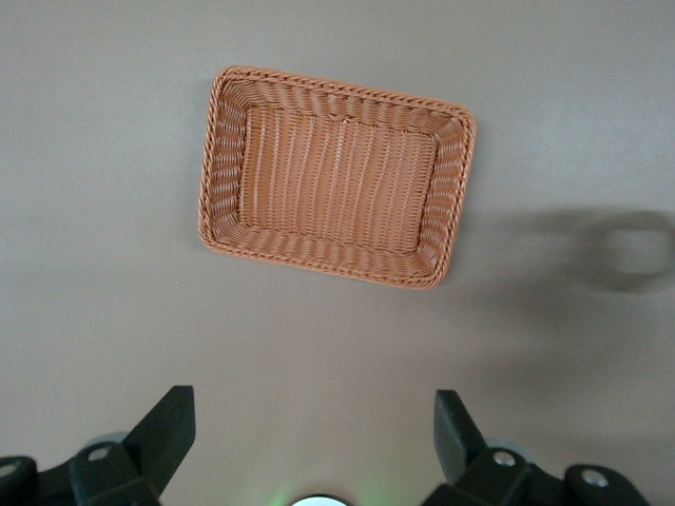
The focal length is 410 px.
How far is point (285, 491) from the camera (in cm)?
69.9
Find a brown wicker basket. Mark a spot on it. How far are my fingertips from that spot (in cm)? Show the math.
Where the fingertips would meet: at (315, 412), depth ≈ 16.4 cm
Brown wicker basket: at (222, 159), depth ≈ 55.9 cm
Ahead = object depth − fingertip depth = 55.9 − 16.4 = 39.5 cm
Right of the fingertips ≈ -15.2 cm
Down from the fingertips ≈ -19.6 cm
Straight-line distance = √(ahead² + right² + down²) = √(39.5² + (-15.2)² + (-19.6)²) = 46.6 cm
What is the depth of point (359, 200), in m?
0.59
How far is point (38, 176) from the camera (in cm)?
61.1
